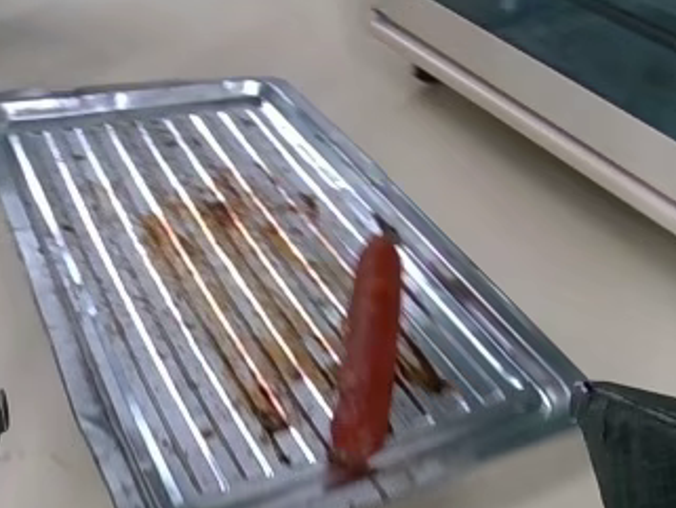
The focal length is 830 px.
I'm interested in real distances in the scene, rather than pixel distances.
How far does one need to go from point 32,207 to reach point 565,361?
19.8 centimetres

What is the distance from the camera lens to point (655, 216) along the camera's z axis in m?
0.324

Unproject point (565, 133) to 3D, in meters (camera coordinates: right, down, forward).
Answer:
(0.091, -0.048, 0.353)

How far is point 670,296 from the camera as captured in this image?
327 mm

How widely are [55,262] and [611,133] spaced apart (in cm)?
21.3

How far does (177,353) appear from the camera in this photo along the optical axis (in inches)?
10.09

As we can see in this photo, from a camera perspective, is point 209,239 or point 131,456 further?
point 209,239

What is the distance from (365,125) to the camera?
0.401 meters

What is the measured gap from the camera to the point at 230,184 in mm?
338

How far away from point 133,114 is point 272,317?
0.472 feet

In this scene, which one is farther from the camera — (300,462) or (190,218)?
(190,218)

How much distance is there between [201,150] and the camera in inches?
14.02

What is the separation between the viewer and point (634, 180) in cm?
33.1

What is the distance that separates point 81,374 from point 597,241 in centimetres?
21.6

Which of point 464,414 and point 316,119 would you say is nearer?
point 464,414

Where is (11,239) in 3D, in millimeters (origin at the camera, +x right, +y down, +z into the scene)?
(-118, -6, 293)

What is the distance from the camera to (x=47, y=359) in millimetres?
251

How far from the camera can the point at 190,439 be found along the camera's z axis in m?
0.227

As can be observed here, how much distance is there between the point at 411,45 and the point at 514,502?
0.771ft

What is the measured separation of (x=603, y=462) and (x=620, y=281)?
243 millimetres

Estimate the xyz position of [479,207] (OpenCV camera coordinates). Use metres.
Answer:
(0.058, -0.019, 0.359)
